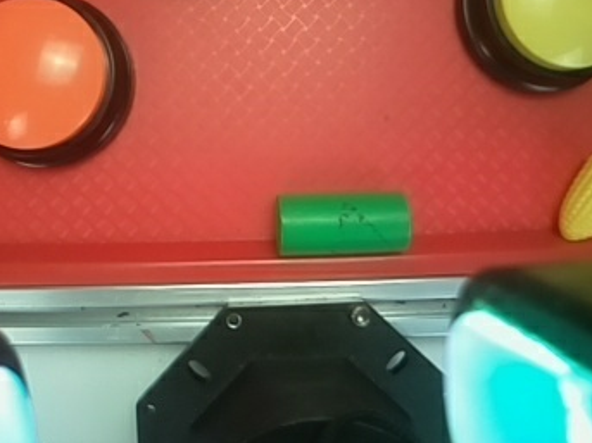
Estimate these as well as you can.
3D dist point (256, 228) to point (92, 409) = 122 millimeters
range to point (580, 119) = 299 millimeters
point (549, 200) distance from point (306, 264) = 132 millimeters
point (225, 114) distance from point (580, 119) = 185 millimeters
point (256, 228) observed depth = 287 millimeters
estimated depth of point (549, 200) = 301 millimeters
